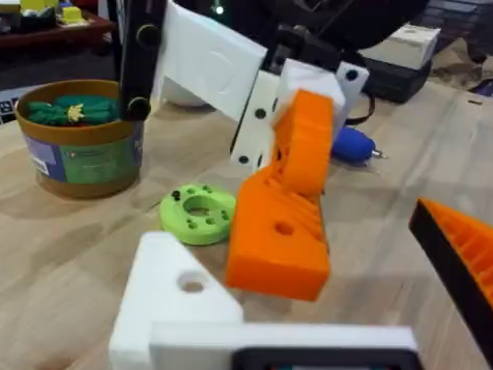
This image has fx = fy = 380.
From the lens, the white block is about 5.0 in away.
The real-world distance between the white block near (182,301) and the wedge near (281,211) is approximately 2.4 in.
The camera depth at the bucket is 15.4 in.
The physical width of the wedge comes out to 1.5 in.
